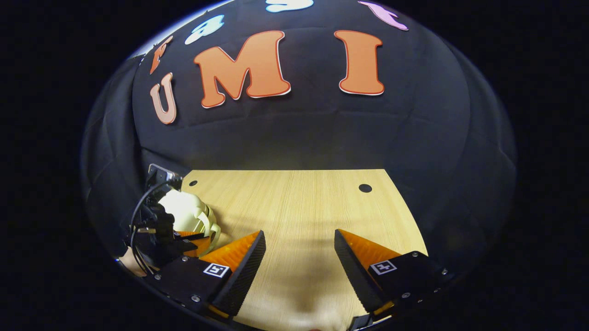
[INFO] distance camera to the point at column 363, row 87: 0.390 m
[INFO] more distant: the point at column 355, row 253 or the point at column 353, row 105: the point at column 353, row 105
[INFO] the point at column 378, row 195 to the wooden table @ column 299, row 202 straight line: 0.298 m
[INFO] the wooden table @ column 299, row 202 observed depth: 0.508 m
[INFO] 3D dist the point at column 317, row 212 to the point at column 363, row 147: 0.345 m
[INFO] the point at column 363, row 147 range from camera: 0.555 m
